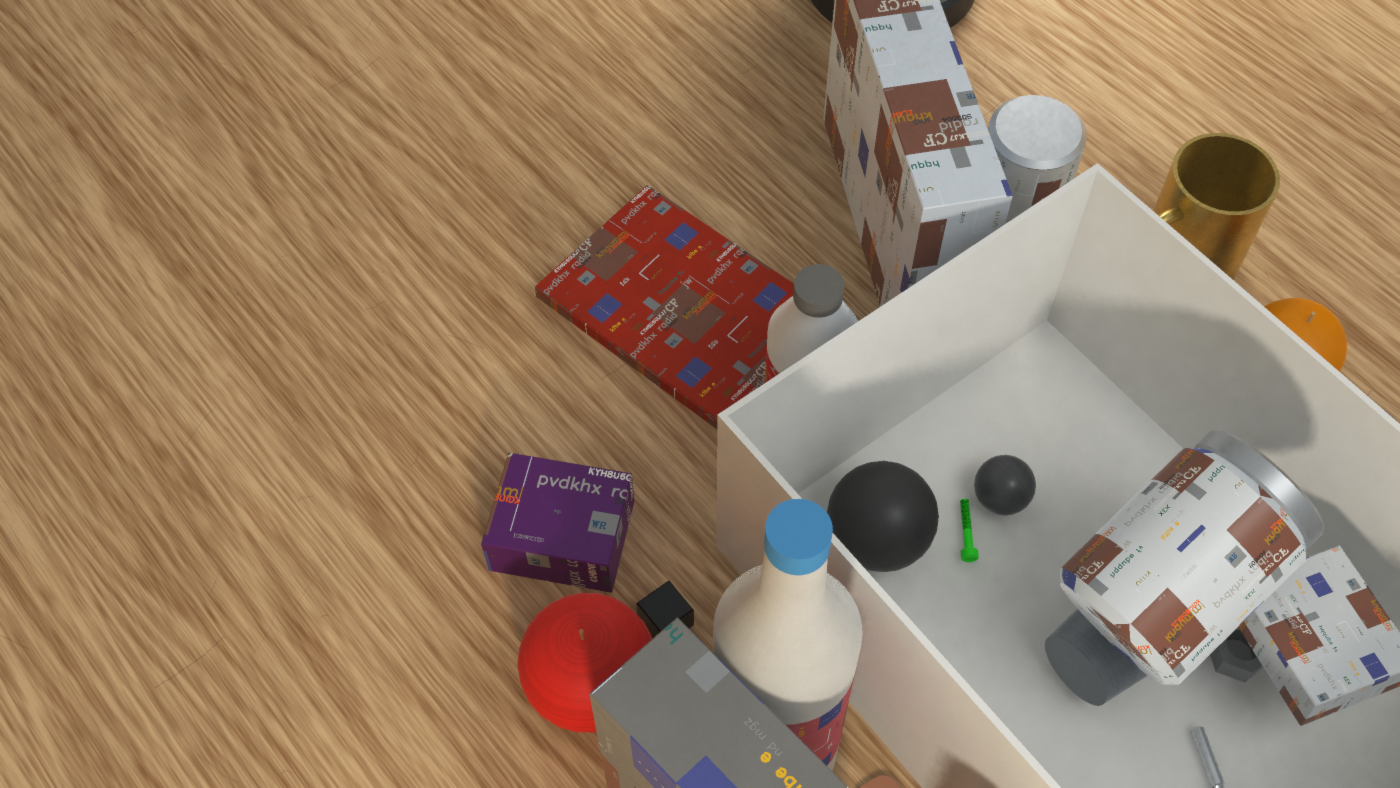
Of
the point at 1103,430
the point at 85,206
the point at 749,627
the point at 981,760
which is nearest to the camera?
the point at 749,627

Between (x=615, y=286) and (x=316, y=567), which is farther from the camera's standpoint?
(x=615, y=286)

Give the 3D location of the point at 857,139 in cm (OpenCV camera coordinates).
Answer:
(11.2, -18.1, 109.1)

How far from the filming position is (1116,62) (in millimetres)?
1230

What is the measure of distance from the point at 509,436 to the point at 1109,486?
40.8 cm

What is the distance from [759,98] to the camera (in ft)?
3.976

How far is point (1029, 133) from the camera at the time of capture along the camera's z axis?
103.3cm

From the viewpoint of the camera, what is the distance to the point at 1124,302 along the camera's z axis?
1.007 meters

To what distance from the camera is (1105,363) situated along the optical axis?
106.5cm

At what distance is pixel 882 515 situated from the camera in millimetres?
943

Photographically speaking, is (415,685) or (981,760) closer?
(981,760)

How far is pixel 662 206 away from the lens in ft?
3.740

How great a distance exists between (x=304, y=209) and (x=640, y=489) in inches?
13.87

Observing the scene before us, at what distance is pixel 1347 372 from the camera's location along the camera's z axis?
107.7 cm

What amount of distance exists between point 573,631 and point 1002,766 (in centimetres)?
25.9

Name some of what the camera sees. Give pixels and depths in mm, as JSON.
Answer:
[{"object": "ball", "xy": [884, 515], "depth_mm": 942}]

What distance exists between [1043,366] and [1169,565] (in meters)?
0.278

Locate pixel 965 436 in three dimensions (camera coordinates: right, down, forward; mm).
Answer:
(182, 29, 1048)
